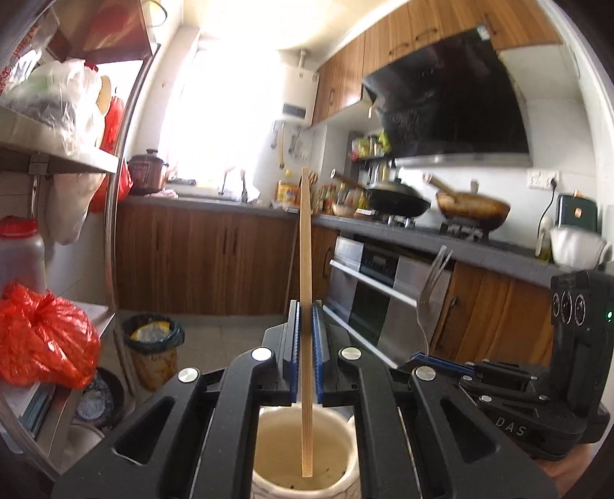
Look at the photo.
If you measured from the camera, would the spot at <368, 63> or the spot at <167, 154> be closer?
spot at <368, 63>
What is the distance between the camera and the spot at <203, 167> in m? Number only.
1.70
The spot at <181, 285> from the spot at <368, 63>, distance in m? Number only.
1.79
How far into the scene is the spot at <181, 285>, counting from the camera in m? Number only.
1.26
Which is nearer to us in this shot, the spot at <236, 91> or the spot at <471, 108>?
spot at <471, 108>
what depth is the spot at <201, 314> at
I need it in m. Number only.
1.35
